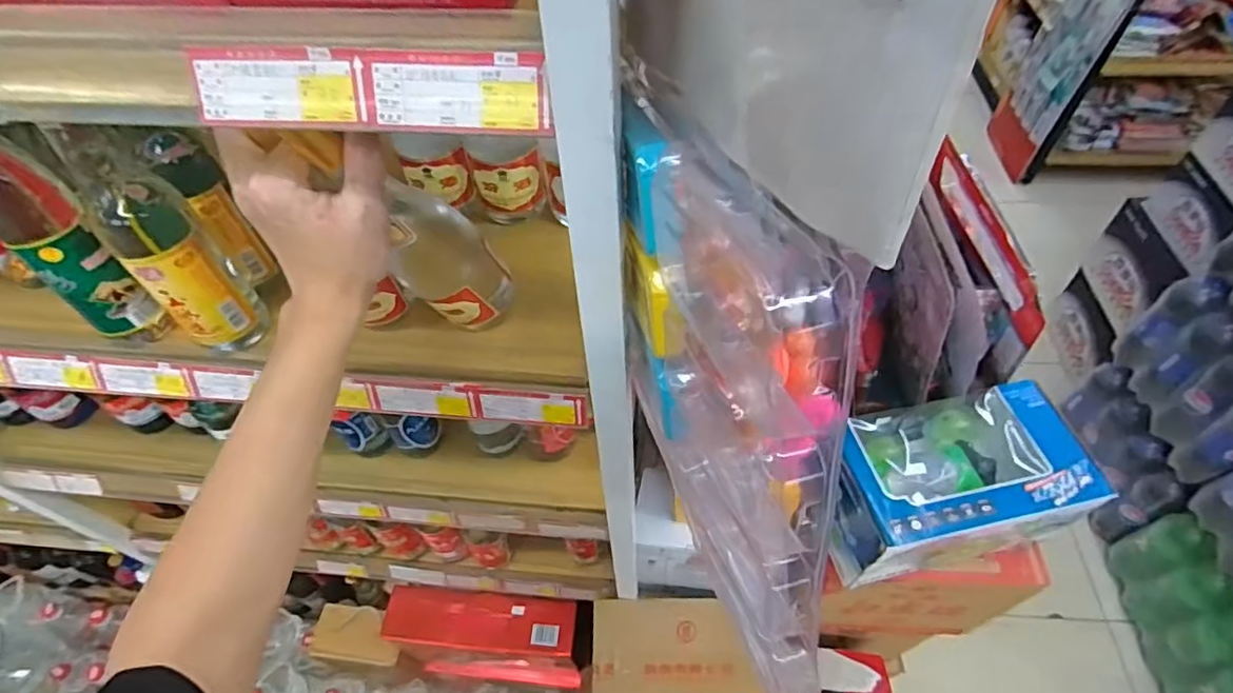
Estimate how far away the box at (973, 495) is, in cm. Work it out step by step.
Opposite edges: (830, 550), (1108, 480)
Physical size: about 36.7 cm
Size in pixels = sqrt((1108 - 830)^2 + (550 - 480)^2) = 287 px
Focal length: about 620 px
Depth = focal length * physical size / size in pixels = 620 * 36.7 / 287 = 79.3 cm
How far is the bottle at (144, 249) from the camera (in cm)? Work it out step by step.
Opposite edges: (59, 124), (252, 345)
Physical size: about 24.0 cm
Size in pixels = sqrt((252 - 59)^2 + (345 - 124)^2) = 293 px
Depth = focal length * physical size / size in pixels = 620 * 24.0 / 293 = 50.8 cm
